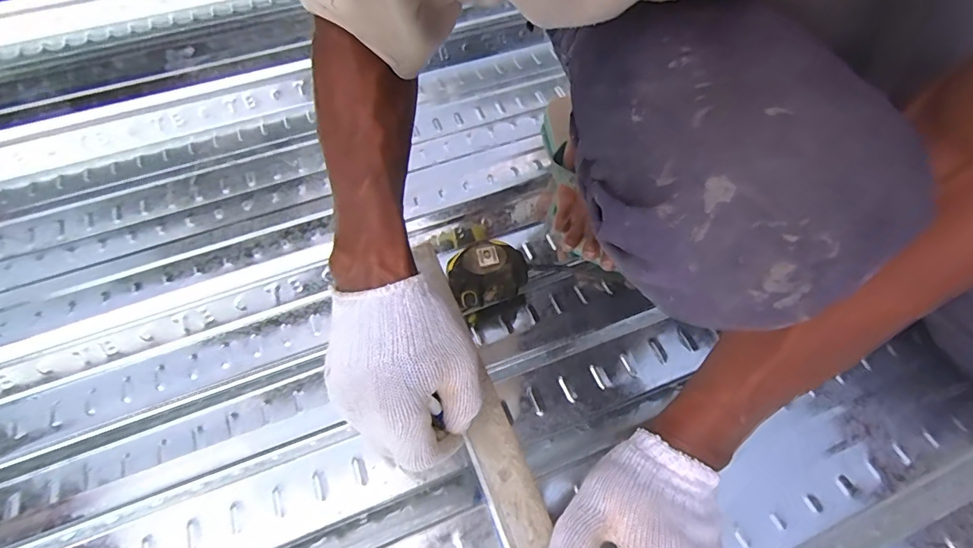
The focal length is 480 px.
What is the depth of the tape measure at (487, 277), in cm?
56.6
